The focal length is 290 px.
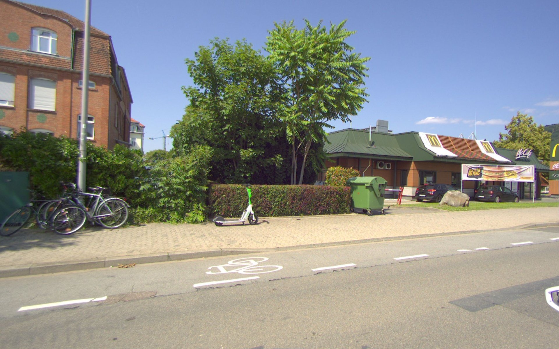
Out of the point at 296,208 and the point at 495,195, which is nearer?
the point at 296,208

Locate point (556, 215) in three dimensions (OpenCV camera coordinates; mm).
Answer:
(11649, 1585, 12162)

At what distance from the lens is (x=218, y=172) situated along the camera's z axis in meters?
11.3

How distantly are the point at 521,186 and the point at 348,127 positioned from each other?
27534 mm

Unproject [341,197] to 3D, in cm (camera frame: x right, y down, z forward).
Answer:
(225, 77, 1080)

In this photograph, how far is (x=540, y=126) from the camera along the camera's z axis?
4556 centimetres

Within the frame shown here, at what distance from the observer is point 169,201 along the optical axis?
8080 mm

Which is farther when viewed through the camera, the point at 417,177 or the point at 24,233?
the point at 417,177

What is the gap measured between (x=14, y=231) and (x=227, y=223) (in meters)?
4.66

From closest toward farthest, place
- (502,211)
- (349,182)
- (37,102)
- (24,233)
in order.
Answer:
(24,233) < (349,182) < (502,211) < (37,102)

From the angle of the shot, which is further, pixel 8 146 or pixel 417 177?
pixel 417 177

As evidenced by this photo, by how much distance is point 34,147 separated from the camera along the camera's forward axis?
6.96 m

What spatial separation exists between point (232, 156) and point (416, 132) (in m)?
18.4

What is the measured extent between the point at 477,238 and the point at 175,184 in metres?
8.33

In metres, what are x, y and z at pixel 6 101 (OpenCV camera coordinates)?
(-21.43, -5.63, 22.31)

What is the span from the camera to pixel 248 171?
10286 mm

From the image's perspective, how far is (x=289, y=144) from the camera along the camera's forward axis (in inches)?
483

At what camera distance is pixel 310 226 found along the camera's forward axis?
8257 millimetres

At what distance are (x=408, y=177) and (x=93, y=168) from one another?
21945mm

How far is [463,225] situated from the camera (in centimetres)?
964

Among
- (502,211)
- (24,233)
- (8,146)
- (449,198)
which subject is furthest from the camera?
(449,198)

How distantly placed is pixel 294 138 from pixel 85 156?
297 inches

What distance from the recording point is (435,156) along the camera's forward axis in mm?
21658
